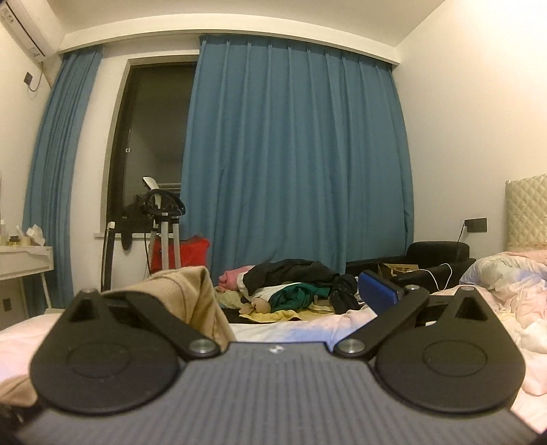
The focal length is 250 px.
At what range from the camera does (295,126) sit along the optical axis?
180.4 centimetres

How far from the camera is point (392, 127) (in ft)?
6.333

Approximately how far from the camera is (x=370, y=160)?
6.138 ft

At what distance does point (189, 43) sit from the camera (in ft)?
5.655

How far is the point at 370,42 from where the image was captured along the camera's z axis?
1.863 m

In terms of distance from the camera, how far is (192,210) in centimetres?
159.1

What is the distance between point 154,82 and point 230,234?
1497 millimetres

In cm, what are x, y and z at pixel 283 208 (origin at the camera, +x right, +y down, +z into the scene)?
(3.9, -4.0, 174.2)

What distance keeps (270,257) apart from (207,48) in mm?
1732

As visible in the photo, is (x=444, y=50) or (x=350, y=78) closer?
(x=444, y=50)

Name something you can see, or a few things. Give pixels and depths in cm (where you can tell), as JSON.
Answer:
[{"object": "padded headboard", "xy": [527, 208]}, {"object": "garment steamer stand", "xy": [164, 222], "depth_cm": 108.4}]

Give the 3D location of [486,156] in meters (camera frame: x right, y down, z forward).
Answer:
(1.286, -0.356, 1.140)

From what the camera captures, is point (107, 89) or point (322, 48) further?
point (322, 48)

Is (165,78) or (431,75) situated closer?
(431,75)

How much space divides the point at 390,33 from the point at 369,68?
1.393 feet

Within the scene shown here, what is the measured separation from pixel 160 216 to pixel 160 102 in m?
1.270

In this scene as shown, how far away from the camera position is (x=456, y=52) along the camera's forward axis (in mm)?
1175

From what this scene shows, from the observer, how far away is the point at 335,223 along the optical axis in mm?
1788
